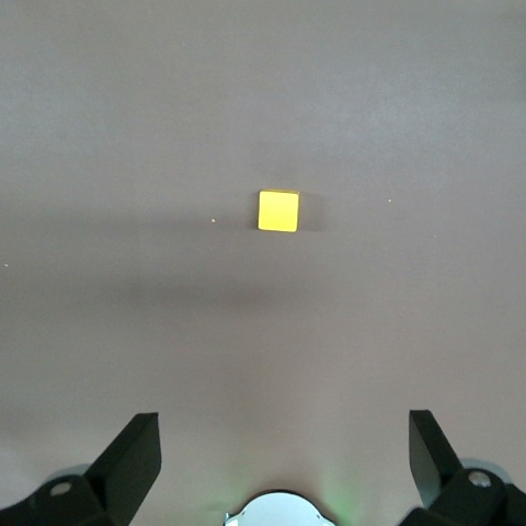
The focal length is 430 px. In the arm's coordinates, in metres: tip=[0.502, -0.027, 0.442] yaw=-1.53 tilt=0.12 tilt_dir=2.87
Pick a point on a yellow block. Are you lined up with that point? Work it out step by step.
Yellow block: at (277, 203)
Where the gripper would land: (313, 234)
Gap right in the picture ≈ -0.044 m
Gap up in the picture ≈ 0.048 m
Picture right, in the arm's axes = (cos(yaw), sin(yaw)) = (cos(-1.53), sin(-1.53)) = (0.041, -0.999)
Picture up, in the arm's axes = (-sin(yaw), cos(yaw)) = (0.999, 0.041)
Move = gap right × picture right + gap up × picture up = -0.044 × (0.041, -0.999) + 0.048 × (0.999, 0.041) = (0.046, 0.046) m
Target = tip + move = (0.502, -0.027) + (0.046, 0.046) = (0.548, 0.019) m
Distance to move = √(0.046² + 0.046²) = 0.065 m
Lined up (within 0.02 m)? 0.065 ≥ 0.02, so no
